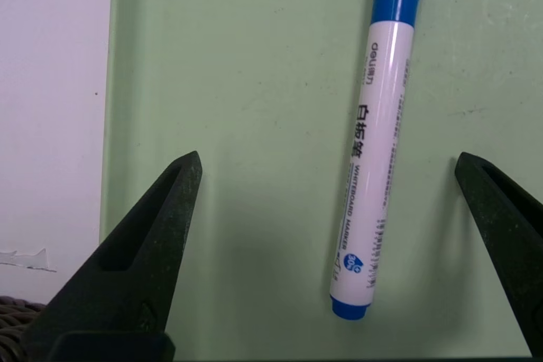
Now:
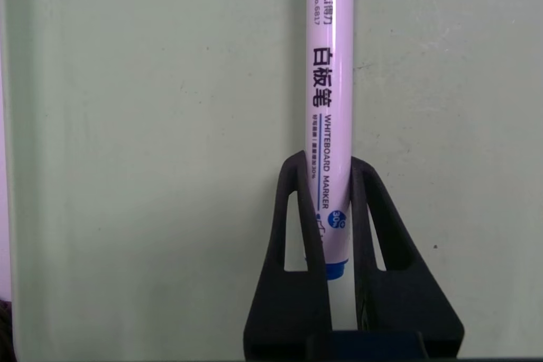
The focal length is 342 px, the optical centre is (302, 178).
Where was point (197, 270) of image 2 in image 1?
[281, 312]
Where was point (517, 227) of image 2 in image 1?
out of view
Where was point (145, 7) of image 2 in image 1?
[245, 33]
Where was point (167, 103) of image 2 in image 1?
[261, 134]
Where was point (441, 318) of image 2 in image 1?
on the gripper
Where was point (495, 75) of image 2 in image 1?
out of view
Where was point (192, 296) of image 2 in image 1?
[273, 340]
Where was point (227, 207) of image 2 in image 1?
[319, 249]
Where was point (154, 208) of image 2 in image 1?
[239, 243]
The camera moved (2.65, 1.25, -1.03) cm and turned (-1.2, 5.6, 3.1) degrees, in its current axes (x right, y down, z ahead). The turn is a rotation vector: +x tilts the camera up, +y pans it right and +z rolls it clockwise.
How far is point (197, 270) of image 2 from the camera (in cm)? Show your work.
Same point in image 1: (281, 312)
Lens distortion: small
With the camera's turn undone = (281, 312) rotated by (1.2, -5.6, -3.1) degrees = (255, 307)
Disparity in x = 255 - 197 = 58 px
Pixels from centre = 255 - 302 = -47 px
Depth = (focal length · move right - pixels from centre · move ahead) / disparity = (342 · 2.65 - (-47) · (-1.03)) / 58 = (906.3 - 48.41) / 58 = 857.89 / 58 = 14.8 cm
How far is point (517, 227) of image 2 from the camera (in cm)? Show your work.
Same point in image 1: out of view, so can't triangulate
Depth by eye ≈ 13.4 cm
